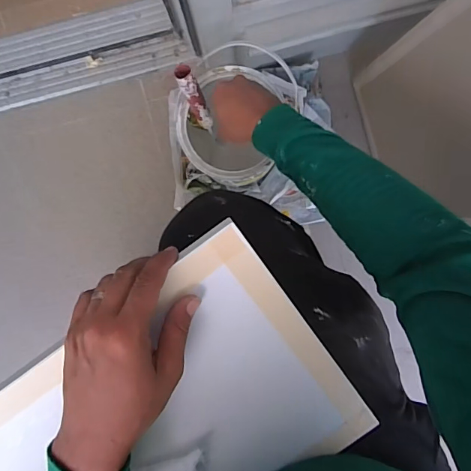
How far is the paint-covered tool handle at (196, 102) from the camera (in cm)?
60.5
